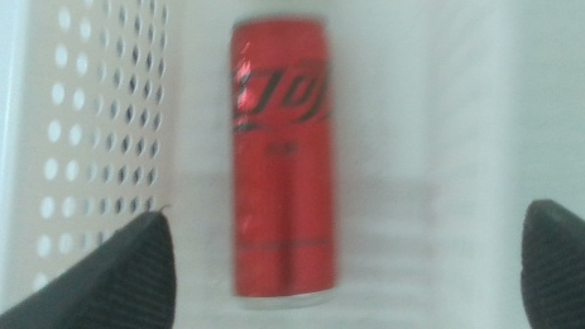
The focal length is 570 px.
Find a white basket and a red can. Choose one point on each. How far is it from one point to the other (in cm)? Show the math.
White basket: at (90, 127), depth ≈ 23.5 cm
Red can: at (283, 158), depth ≈ 26.5 cm
Gap across the image ≈ 7.8 cm
Depth gap = 26.5 − 23.5 = 3.0 cm
Distance = √(gap across the image² + depth gap²) = √(7.8² + 3.0²) = 8.4 cm
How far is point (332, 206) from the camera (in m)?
0.274
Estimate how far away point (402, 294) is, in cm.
30.3
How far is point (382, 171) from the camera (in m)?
0.310
